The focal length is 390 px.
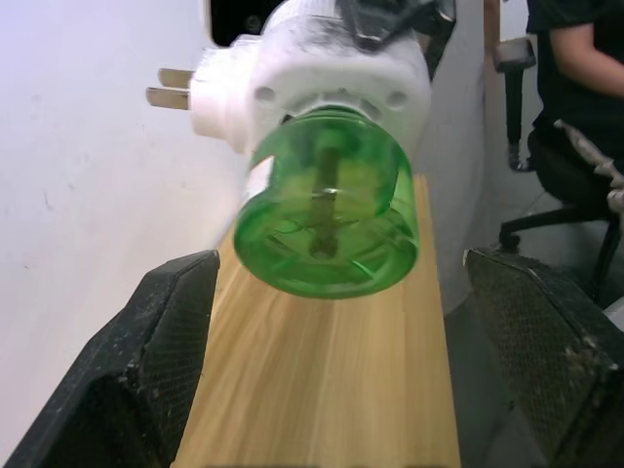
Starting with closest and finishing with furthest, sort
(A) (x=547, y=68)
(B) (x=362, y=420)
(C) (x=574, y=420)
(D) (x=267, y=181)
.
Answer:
(C) (x=574, y=420)
(D) (x=267, y=181)
(B) (x=362, y=420)
(A) (x=547, y=68)

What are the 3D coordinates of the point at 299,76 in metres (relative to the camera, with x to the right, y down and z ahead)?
(-0.003, -0.040, 0.097)

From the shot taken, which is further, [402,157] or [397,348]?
[397,348]

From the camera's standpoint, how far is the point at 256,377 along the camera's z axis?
31.9 centimetres

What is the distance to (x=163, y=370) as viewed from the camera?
6.6cm

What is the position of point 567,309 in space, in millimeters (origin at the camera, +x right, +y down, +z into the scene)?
(45, 13, 67)

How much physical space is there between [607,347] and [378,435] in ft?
0.739

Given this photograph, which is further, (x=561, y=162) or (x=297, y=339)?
(x=561, y=162)

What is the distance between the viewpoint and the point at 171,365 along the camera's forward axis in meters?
0.069

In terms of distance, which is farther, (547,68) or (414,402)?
(547,68)

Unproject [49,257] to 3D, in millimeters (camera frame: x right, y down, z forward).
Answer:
(-239, 22, 344)

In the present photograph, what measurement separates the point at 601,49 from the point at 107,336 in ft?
3.658

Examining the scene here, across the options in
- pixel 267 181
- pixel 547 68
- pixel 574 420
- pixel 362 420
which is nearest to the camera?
pixel 574 420

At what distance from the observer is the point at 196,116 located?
122mm

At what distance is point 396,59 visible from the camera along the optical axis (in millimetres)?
97

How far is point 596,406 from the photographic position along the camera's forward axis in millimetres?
60

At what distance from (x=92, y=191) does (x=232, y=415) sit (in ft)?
0.889

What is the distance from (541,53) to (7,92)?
3.379 feet

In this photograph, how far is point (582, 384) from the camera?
0.062m

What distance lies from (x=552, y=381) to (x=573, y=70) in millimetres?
1035

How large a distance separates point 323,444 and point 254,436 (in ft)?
0.171

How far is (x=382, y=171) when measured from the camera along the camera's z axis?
8.9 centimetres

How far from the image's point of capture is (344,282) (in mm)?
101
